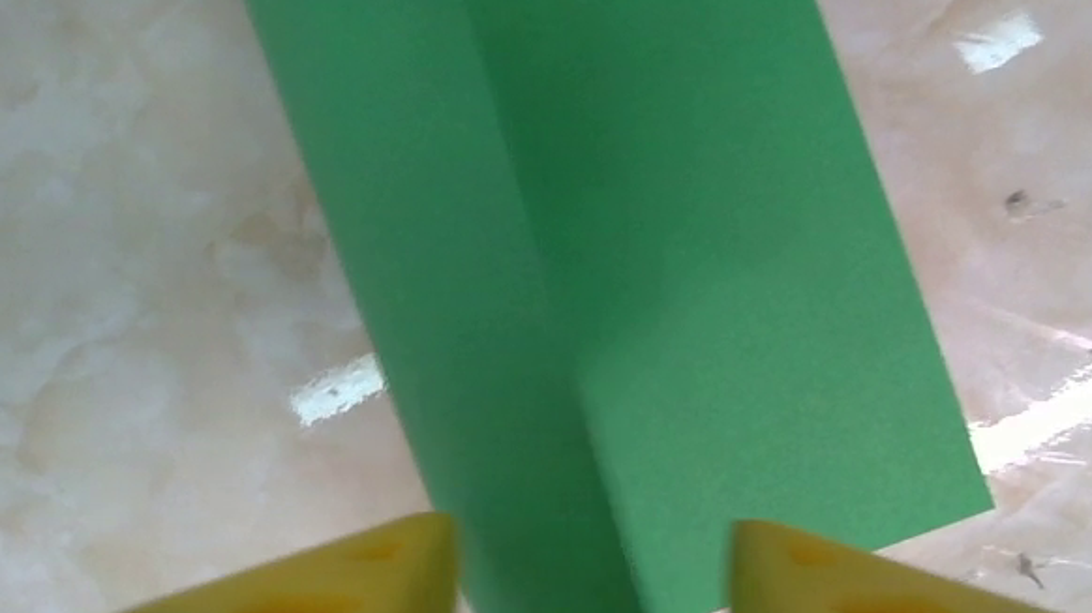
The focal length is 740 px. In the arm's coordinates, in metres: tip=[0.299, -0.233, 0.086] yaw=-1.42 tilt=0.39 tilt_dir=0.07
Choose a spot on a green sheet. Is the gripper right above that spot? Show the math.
Green sheet: pixel (560, 81)
Where the gripper would land: (584, 420)
Error right in the image ≈ -0.005 m
Error up in the image ≈ 0.073 m
Image right, in the arm's axes = (cos(yaw), sin(yaw)) = (cos(-1.42), sin(-1.42)) = (0.150, -0.989)
Image up, in the arm's axes = (-sin(yaw), cos(yaw)) = (0.989, 0.150)
Move = error right · image right + error up · image up = -0.005 · (0.150, -0.989) + 0.073 · (0.989, 0.150) = (0.071, 0.016) m
Target = tip + move = (0.299, -0.233) + (0.071, 0.016) = (0.370, -0.217) m
Distance to move = √(0.071² + 0.016²) = 0.073 m
Lined up (within 0.02 m)? 0.073 ≥ 0.02, so no
